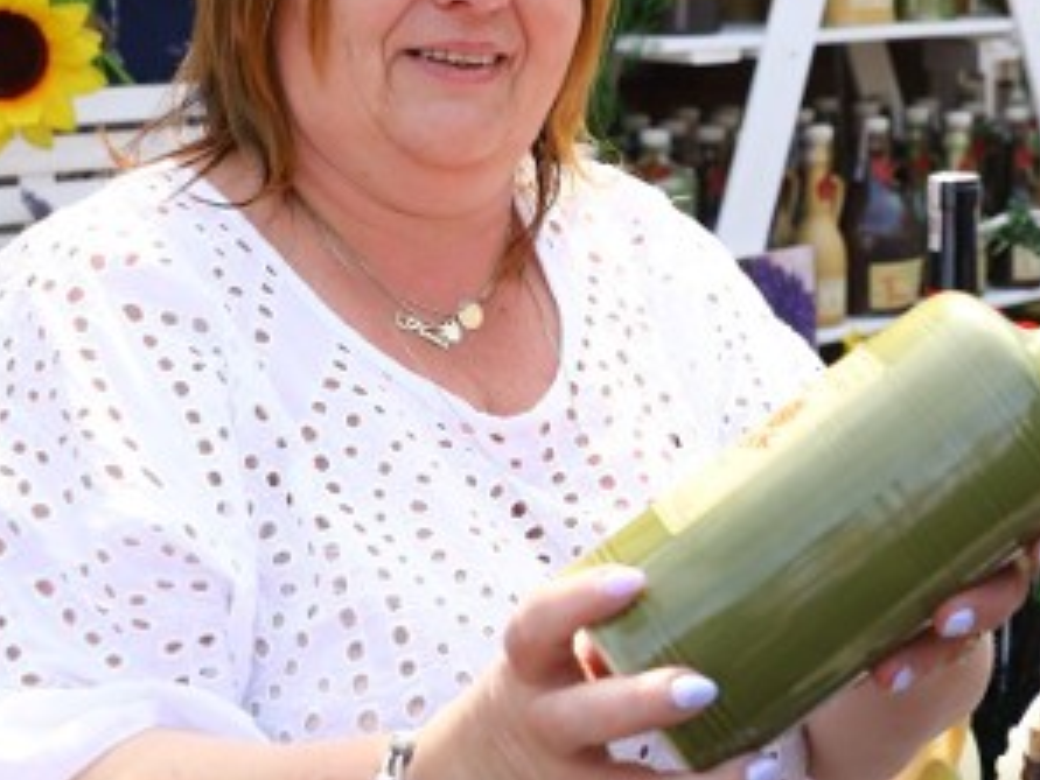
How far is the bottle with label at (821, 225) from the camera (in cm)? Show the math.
Endpoints: (817, 123), (827, 328)
True span ≈ 36.1 cm
Span in the image = √((827 − 817)² + (328 − 123)²) = 205 px
Focal length ≈ 2080 px
Depth = focal length × true span / span in the image = 2080 × 36.1 / 205 = 366.3 cm
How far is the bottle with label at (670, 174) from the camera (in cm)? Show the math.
Endpoints: (642, 128), (693, 214)
True span ≈ 16.2 cm
Span in the image = √((693 − 642)² + (214 − 128)²) = 100 px
Depth = focal length × true span / span in the image = 2080 × 16.2 / 100 = 337.0 cm
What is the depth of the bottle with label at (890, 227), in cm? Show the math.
Endpoints: (884, 115), (884, 317)
True span ≈ 35.9 cm
Span in the image = 317 − 115 = 202 px
Depth = focal length × true span / span in the image = 2080 × 35.9 / 202 = 369.7 cm
